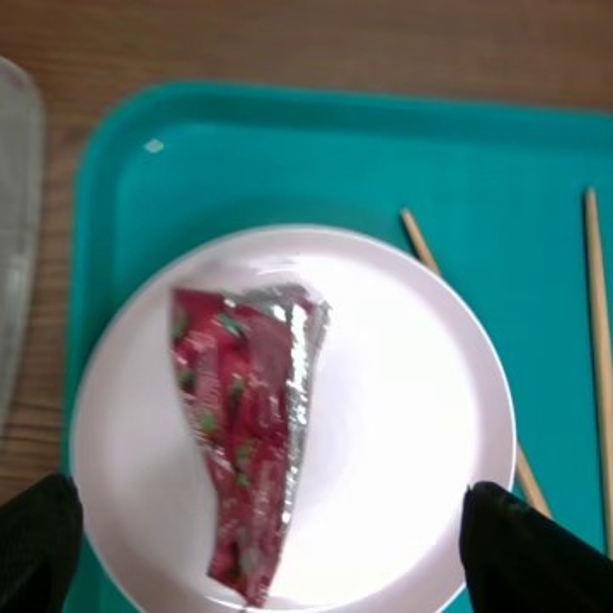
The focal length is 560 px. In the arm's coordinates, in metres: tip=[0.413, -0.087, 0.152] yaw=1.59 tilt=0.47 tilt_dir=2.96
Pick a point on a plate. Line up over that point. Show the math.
Plate: pixel (411, 436)
Going straight down, the gripper lands at: (239, 390)
Offset right in the image ≈ 0.080 m
Offset up in the image ≈ -0.024 m
Image right, in the arm's axes = (cos(yaw), sin(yaw)) = (cos(1.59), sin(1.59)) = (-0.019, 1.000)
Image up, in the arm's axes = (-sin(yaw), cos(yaw)) = (-1.000, -0.019)
Move = offset right × image right + offset up × image up = 0.080 × (-0.019, 1.000) + (-0.024) × (-1.000, -0.019) = (0.022, 0.080) m
Goal = tip + move = (0.413, -0.087) + (0.022, 0.080) = (0.435, -0.007) m
Length of the move = √(0.022² + 0.080²) = 0.083 m
Lined up already (within 0.02 m)? 0.083 ≥ 0.02, so no
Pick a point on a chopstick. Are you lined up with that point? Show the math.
Chopstick: pixel (528, 482)
Going straight down, the gripper lands at: (239, 390)
Offset right in the image ≈ 0.137 m
Offset up in the image ≈ -0.047 m
Image right, in the arm's axes = (cos(yaw), sin(yaw)) = (cos(1.59), sin(1.59)) = (-0.019, 1.000)
Image up, in the arm's axes = (-sin(yaw), cos(yaw)) = (-1.000, -0.019)
Move = offset right × image right + offset up × image up = 0.137 × (-0.019, 1.000) + (-0.047) × (-1.000, -0.019) = (0.044, 0.138) m
Goal = tip + move = (0.413, -0.087) + (0.044, 0.138) = (0.457, 0.051) m
Length of the move = √(0.044² + 0.138²) = 0.145 m
Lined up (within 0.02 m)? 0.145 ≥ 0.02, so no
